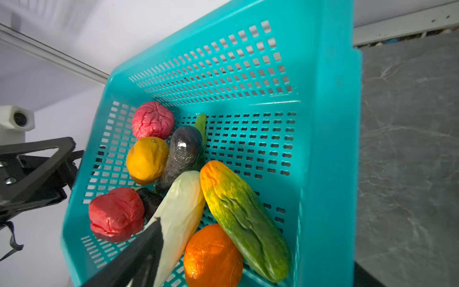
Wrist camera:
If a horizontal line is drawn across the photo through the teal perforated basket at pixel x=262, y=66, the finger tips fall below it.
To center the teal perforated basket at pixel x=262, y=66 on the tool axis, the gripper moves 3.1 centimeters to the right and 7.6 centimeters up.
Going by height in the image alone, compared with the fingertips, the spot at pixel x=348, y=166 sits higher.
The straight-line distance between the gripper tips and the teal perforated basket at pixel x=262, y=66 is 13.3 centimeters.
